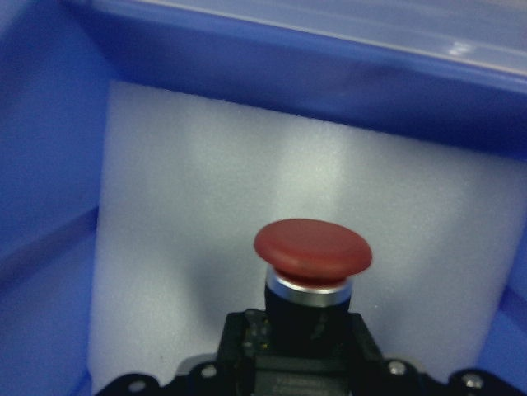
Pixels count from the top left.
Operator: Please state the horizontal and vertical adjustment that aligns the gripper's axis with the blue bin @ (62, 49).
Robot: Correction is 2.8 inches left and 4.2 inches up.
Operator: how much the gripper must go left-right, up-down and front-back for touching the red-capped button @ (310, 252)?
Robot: It needs 0.1 inches right, 1.7 inches up and 1.0 inches back.
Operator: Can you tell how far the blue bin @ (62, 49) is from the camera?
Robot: I'd say 4.5 inches.
